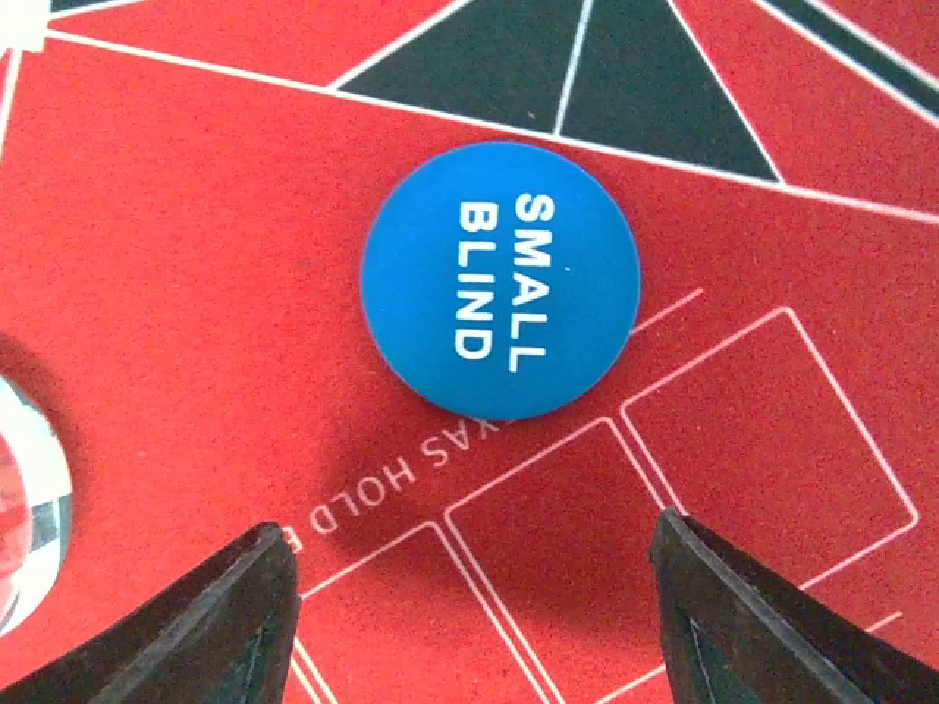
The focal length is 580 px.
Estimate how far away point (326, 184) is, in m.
0.104
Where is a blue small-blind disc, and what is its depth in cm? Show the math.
Pixel: (501, 267)
Edges: (376, 219), (624, 343)
Span in the image = √((624 − 376)² + (343 − 219)²) = 277 px
Real span ≈ 4.8 cm
Distance = focal length × real span ÷ span in the image = 580 × 4.8 ÷ 277 = 10.1 cm
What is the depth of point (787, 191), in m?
0.100
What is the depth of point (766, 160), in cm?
10.0
